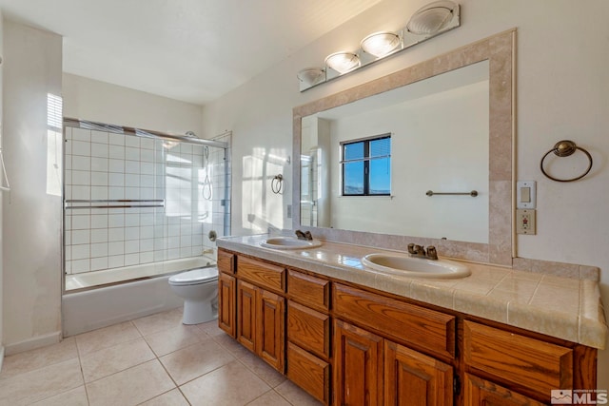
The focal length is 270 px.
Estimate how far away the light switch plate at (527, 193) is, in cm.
126.6
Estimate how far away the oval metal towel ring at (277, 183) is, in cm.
261.9
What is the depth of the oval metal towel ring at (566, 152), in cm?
115.8
